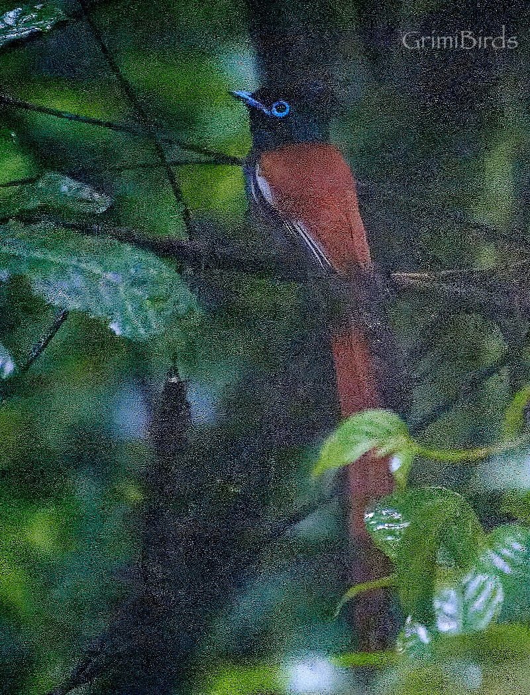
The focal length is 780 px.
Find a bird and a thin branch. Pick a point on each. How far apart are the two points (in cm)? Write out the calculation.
Bird: pixel (328, 244), depth ≈ 33.1 cm
Thin branch: pixel (183, 248), depth ≈ 32.9 cm
Difference across the image ≈ 6.1 cm
Depth difference = 33.1 - 32.9 = 0.2 cm
Total distance = √(difference across the image² + depth difference²) = √(6.1² + 0.2²) = 6.1 cm
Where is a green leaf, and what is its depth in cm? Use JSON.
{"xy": [424, 540], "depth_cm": 32.9}
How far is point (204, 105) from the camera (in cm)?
33.0
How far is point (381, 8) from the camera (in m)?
0.33
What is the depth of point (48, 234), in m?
0.33
